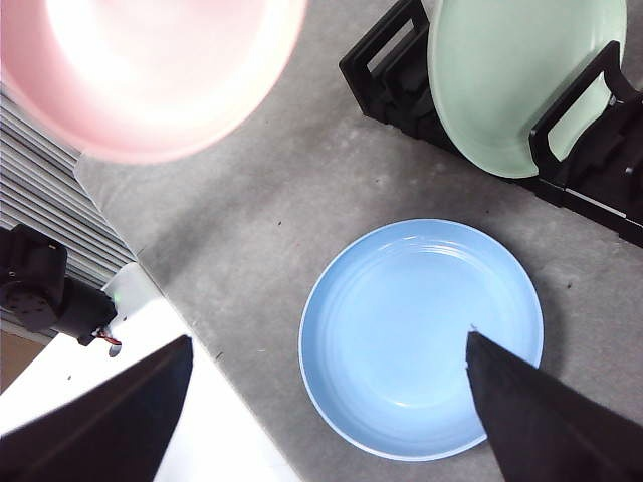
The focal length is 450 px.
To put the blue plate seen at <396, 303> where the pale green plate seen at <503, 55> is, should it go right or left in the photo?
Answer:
right
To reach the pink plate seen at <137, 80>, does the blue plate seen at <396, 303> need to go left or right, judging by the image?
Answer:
left
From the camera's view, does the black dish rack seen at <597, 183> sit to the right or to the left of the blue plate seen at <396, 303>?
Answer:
right
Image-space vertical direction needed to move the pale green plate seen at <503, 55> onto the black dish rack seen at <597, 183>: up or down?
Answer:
down
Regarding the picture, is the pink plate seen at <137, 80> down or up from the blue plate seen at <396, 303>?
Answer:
up
